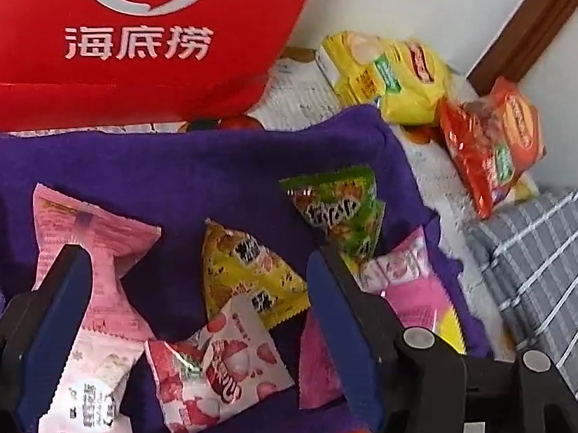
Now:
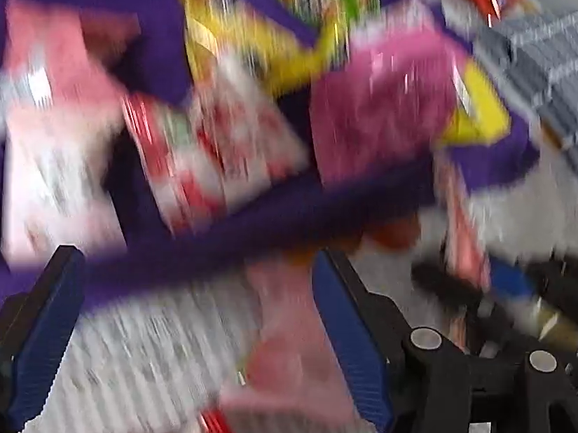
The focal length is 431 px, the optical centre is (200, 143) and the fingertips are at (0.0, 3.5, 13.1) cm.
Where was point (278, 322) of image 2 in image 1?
out of view
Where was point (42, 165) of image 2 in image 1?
[73, 390]
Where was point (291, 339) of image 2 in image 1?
out of view
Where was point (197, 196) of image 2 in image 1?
[198, 414]
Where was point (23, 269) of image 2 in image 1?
out of view
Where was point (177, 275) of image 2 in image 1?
out of view
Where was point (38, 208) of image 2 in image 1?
[67, 420]
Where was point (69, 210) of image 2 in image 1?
[93, 424]
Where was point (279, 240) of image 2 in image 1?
out of view
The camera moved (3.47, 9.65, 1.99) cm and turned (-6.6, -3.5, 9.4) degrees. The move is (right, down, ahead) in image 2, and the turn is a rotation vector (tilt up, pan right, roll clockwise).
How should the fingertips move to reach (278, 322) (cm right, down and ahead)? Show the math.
In image 1: out of view, so can't triangulate
Estimated depth ≈ 16.0 cm
Right of the camera ≈ 3.1 cm
Down from the camera ≈ 7.2 cm
Offset = (right, down, depth) − fingertips = (3.1, 7.2, 16.0) − (0.0, 3.5, 13.1) = (3.1, 3.7, 2.9) cm
Between the fingers? no
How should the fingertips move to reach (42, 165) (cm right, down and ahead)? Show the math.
In image 1: (73, 390)
Lens distortion: too large to triangulate
Estimated depth ≈ 17.2 cm
Right of the camera ≈ -6.6 cm
Down from the camera ≈ 0.9 cm
Offset = (right, down, depth) − fingertips = (-6.6, 0.9, 17.2) − (0.0, 3.5, 13.1) = (-6.6, -2.6, 4.1) cm
Between the fingers? no
